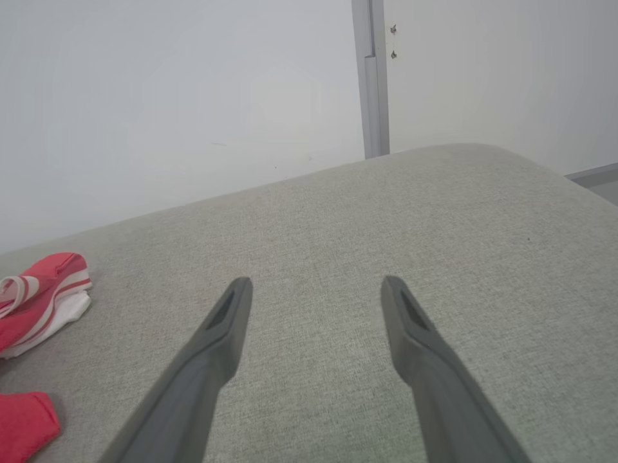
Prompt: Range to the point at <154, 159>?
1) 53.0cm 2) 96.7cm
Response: 1

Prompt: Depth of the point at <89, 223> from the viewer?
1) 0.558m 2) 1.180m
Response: 1

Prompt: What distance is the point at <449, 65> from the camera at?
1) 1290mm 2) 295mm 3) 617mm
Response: 3

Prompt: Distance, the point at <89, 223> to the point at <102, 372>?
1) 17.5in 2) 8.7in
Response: 1

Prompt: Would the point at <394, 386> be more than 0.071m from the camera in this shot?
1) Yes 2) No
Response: 1

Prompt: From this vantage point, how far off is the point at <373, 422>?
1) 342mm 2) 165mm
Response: 2

